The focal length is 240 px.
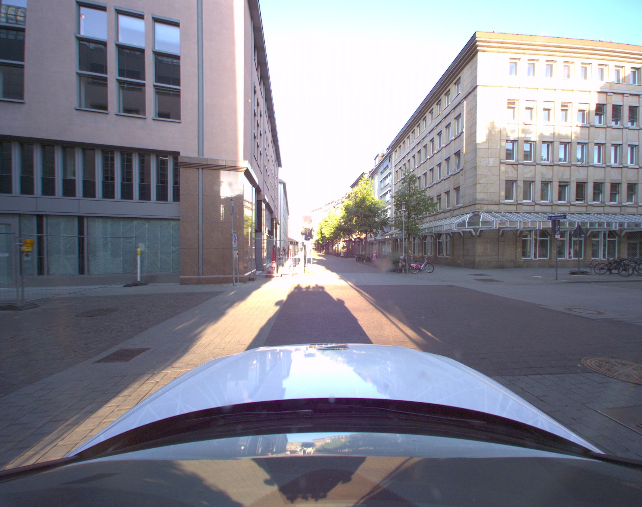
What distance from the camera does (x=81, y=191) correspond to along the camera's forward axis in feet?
32.1

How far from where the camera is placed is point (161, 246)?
10.6 meters

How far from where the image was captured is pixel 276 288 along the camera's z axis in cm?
937

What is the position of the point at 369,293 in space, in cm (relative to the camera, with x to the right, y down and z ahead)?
(159, 148, 874)

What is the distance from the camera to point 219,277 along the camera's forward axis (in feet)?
34.9

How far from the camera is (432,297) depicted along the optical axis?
25.8 ft

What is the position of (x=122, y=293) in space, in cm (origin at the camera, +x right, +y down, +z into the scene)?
(-715, 143, 845)

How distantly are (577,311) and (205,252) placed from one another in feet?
41.1

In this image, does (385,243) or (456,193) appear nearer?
(456,193)

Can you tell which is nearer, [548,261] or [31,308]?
[31,308]

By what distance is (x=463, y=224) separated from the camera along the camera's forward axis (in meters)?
19.7

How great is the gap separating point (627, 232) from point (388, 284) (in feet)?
81.8

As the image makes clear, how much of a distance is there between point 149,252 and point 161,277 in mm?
1203

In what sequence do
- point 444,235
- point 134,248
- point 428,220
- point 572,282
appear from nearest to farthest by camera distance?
1. point 134,248
2. point 572,282
3. point 444,235
4. point 428,220

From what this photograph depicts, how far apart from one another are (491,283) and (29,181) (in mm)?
20550

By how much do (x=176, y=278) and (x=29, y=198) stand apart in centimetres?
595

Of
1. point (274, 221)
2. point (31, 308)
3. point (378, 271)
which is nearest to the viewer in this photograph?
point (31, 308)

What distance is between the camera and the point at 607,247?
1902 centimetres

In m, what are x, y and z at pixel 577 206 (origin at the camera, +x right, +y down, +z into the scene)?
(19.69, -3.53, 18.73)

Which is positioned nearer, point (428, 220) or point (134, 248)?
point (134, 248)

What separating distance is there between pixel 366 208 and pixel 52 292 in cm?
2748

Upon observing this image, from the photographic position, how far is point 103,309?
6.34 metres

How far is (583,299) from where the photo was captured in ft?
25.2
